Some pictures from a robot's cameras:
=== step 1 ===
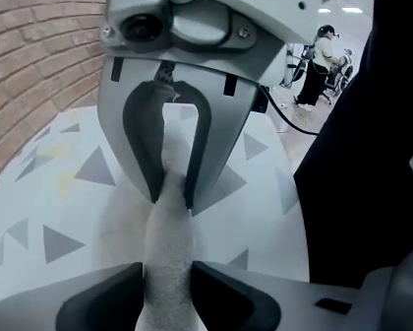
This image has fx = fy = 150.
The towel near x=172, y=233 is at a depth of 4.3 inches.
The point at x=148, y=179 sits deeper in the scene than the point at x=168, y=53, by 1.3 inches.
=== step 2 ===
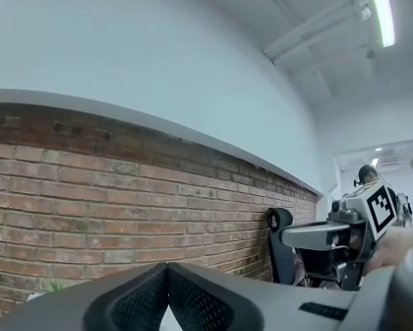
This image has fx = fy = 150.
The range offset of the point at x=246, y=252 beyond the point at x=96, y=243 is 20.4 inches.
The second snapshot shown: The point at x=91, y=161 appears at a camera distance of 17.0 inches.
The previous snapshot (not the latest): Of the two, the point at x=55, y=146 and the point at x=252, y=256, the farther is the point at x=55, y=146.
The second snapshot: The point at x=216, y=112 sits 28.1 inches from the camera.
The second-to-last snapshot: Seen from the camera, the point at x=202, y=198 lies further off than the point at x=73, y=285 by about 3.2 inches.
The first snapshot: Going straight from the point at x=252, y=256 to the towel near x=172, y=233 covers 3.4 inches.
